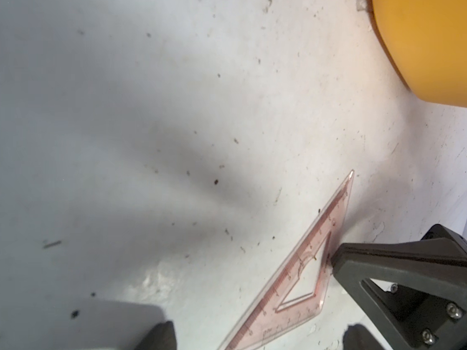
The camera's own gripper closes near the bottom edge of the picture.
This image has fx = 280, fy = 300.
**Is the gap between the fingertips and the triangle ruler smaller than 1.8 cm? True or false?**
False

